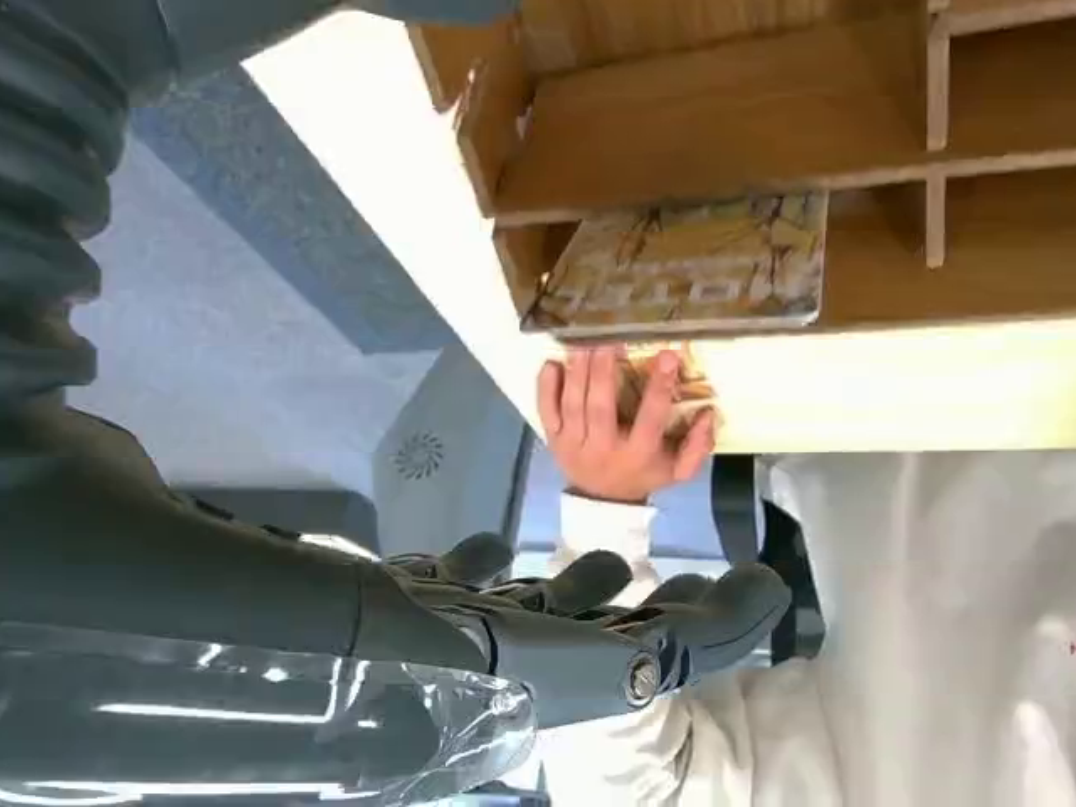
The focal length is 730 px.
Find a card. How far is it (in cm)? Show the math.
Position in the image: (686, 268)
Opposite edges: (540, 283), (823, 258)
Apparent size = sqrt((823 - 540)^2 + (283 - 258)^2) = 284 px
Real size: about 5.6 cm
Distance = focal length * real size / apparent size = 730 * 5.6 / 284 = 14.4 cm
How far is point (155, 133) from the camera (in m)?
1.306
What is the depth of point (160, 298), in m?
1.767
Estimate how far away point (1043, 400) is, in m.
0.445
